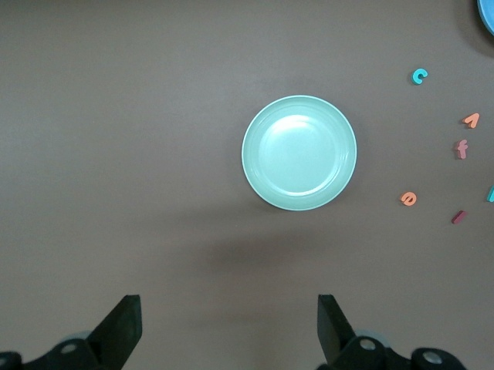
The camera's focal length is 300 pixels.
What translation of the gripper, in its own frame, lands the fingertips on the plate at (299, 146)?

9.7cm right, 10.3cm up, 37.6cm forward

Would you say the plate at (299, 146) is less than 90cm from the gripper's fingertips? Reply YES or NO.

YES

